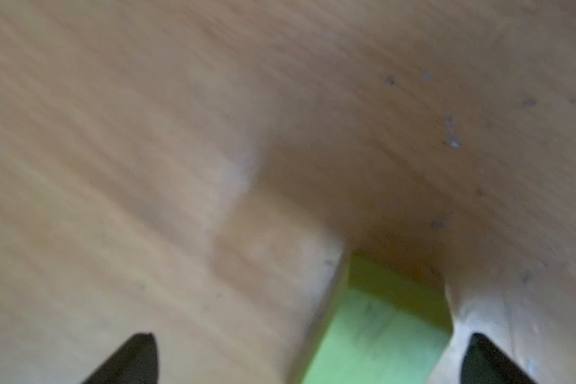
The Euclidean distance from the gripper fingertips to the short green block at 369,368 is 0.8 in.
